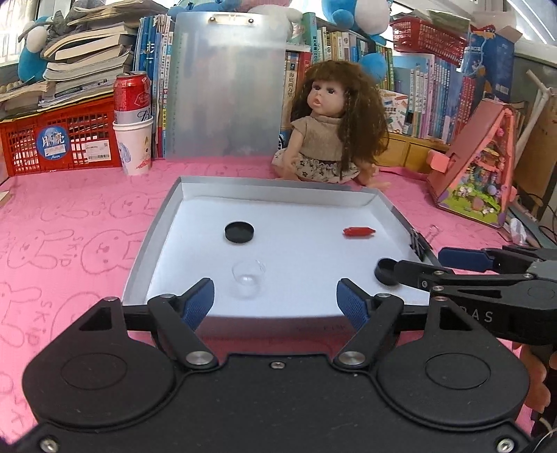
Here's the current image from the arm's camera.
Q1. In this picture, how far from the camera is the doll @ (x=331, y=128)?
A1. 0.423 m

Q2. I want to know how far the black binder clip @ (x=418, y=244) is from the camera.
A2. 0.270 m

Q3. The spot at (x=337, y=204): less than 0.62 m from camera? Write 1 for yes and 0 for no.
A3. 1

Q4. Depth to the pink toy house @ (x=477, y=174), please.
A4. 0.387 m

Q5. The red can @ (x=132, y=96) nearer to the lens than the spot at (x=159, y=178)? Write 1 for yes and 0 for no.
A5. 1

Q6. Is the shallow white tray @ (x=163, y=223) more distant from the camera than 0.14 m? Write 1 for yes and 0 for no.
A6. 1

